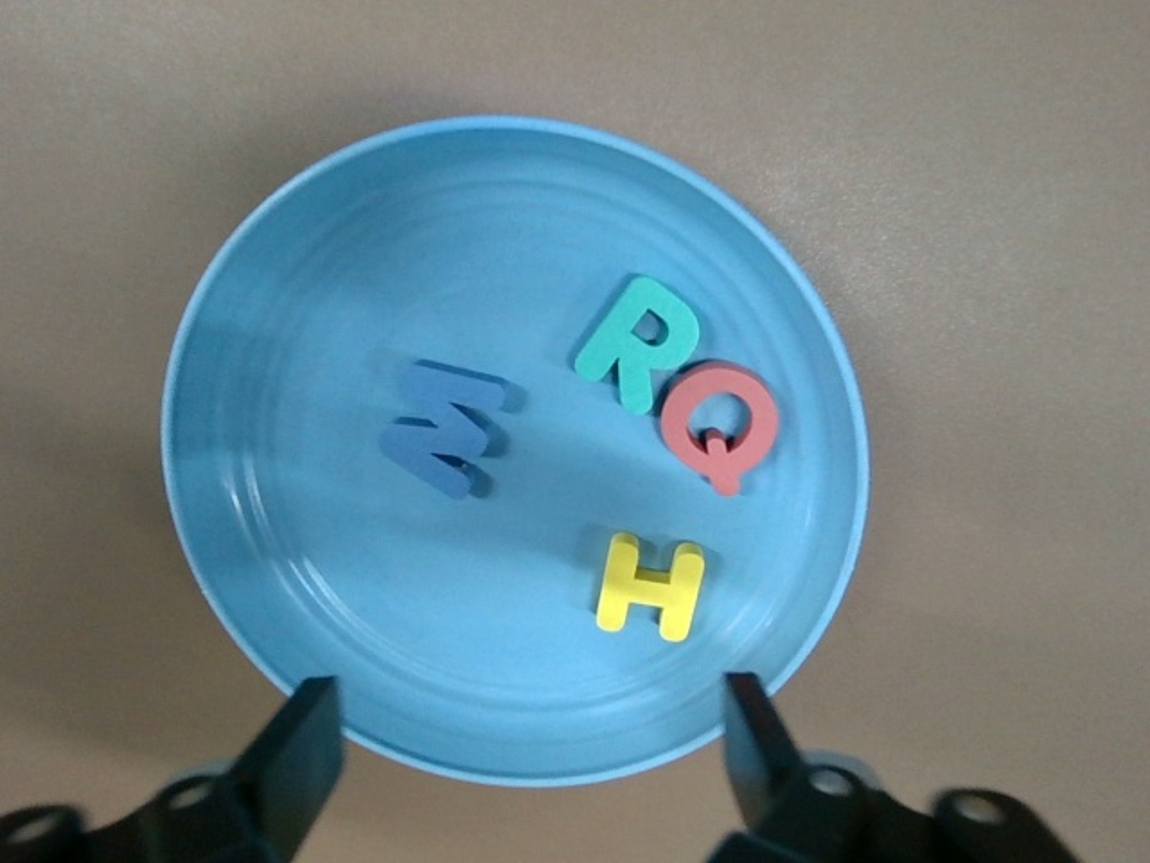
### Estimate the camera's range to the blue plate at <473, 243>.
approximately 19.3 centimetres

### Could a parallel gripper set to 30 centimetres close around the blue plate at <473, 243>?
yes

